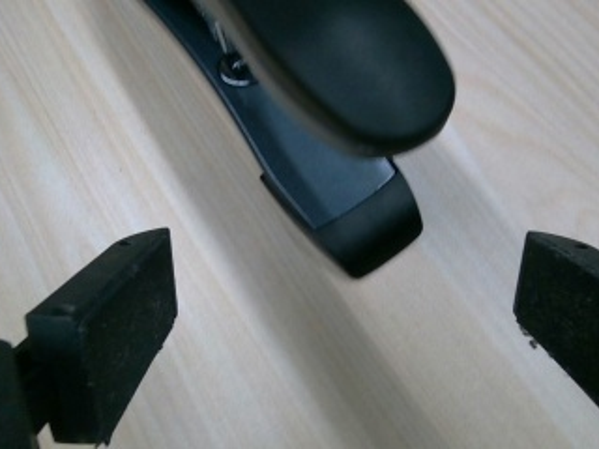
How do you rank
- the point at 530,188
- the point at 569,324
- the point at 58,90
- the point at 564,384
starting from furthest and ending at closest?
the point at 58,90 → the point at 530,188 → the point at 564,384 → the point at 569,324

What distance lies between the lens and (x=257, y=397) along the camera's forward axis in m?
0.165

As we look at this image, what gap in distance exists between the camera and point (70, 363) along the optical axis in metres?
0.062

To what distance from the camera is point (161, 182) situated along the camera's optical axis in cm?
19.0

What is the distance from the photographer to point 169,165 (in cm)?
19.2

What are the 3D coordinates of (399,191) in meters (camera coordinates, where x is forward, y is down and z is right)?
(0.166, -0.013, 0.041)

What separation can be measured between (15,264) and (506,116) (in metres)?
0.235

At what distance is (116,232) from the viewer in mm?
185

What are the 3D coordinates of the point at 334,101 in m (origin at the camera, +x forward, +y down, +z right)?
(0.085, -0.026, 0.007)

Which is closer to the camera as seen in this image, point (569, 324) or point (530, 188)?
point (569, 324)

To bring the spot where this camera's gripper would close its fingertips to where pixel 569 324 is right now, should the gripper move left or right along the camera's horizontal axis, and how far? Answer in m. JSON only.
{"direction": "right", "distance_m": 0.042}

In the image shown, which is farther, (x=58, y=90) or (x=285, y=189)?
(x=58, y=90)

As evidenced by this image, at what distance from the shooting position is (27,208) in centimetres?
19.1

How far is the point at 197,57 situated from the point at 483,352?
0.591ft

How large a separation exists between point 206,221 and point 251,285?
0.117 feet

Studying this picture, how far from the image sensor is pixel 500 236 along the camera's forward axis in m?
0.175

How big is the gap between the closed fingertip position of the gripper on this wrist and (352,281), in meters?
0.065

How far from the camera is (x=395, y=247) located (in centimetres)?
17.0

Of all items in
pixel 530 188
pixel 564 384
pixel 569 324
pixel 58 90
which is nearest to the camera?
pixel 569 324

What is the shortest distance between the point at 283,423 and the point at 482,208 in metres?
0.124

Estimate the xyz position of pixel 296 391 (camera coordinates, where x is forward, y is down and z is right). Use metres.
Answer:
(0.164, 0.068, -0.001)

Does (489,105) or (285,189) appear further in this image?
(489,105)

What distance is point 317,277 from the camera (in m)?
0.175

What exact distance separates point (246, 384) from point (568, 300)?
12.5 centimetres

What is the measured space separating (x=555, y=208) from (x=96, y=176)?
210mm

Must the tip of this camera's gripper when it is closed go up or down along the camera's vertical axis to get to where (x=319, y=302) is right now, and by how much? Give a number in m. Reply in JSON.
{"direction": "down", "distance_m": 0.026}

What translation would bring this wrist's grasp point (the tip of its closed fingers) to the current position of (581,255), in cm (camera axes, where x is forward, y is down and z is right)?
(-3.4, 0.0, 4.4)
